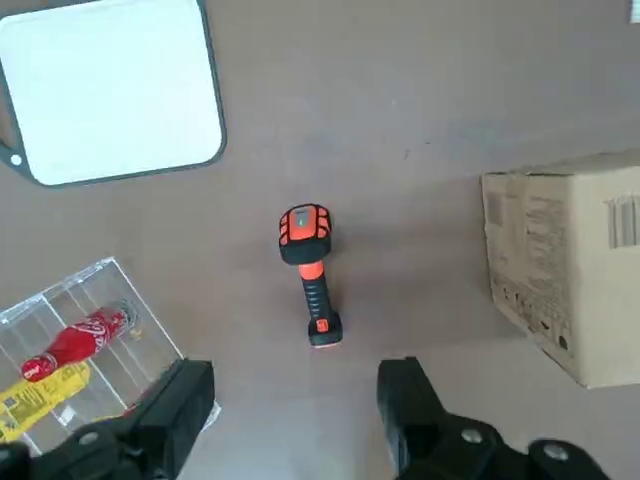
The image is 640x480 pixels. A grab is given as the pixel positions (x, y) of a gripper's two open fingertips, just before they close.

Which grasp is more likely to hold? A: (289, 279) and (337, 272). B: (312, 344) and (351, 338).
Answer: A

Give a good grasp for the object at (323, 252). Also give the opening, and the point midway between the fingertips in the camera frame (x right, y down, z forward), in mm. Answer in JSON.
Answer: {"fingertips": [[296, 282], [333, 273]], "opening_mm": 53, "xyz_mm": [-12, 48, 541]}

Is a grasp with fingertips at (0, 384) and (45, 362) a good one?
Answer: No

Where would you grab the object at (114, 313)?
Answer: [[46, 340], [64, 376]]

